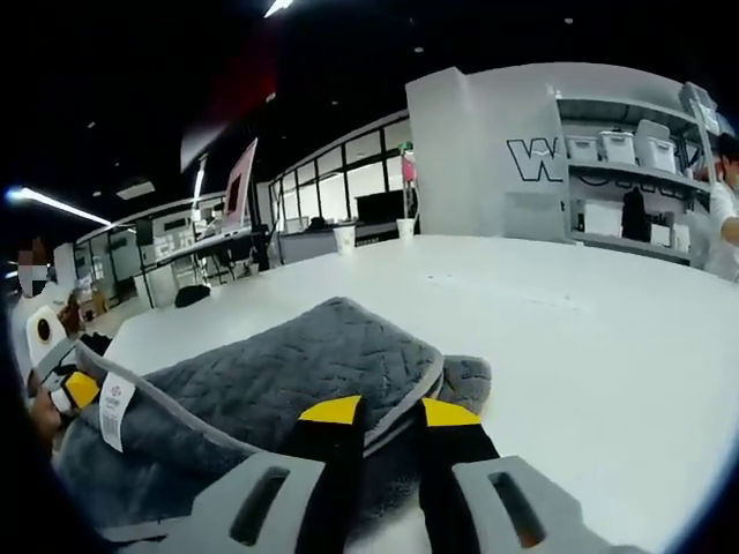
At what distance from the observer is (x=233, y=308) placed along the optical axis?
1.190 ft

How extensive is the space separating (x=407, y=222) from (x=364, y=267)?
45.6 cm

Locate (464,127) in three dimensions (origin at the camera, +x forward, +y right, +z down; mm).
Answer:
(2037, 863, -1684)

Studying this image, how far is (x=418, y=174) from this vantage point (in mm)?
2567

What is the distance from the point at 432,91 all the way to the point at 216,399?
3.111 meters

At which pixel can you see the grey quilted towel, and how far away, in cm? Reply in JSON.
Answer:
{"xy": [289, 375], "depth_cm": 14.2}

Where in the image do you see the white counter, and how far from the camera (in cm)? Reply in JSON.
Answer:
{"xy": [577, 334], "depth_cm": 18.0}

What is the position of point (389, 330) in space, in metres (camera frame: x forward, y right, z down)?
(0.186, 0.006, 0.033)

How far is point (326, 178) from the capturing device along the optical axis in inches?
184.96

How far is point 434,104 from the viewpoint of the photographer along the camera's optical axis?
2125 millimetres

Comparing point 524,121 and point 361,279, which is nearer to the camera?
point 361,279

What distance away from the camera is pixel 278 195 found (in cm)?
537.7

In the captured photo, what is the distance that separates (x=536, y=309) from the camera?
0.246m

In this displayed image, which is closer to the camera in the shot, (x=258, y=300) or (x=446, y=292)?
(x=446, y=292)

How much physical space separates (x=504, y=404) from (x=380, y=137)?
4259 mm

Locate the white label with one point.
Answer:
[112,406]

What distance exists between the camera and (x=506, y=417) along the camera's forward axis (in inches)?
4.57

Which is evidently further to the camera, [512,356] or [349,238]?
[349,238]

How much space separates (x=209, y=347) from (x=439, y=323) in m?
0.269

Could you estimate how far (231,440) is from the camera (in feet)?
0.282
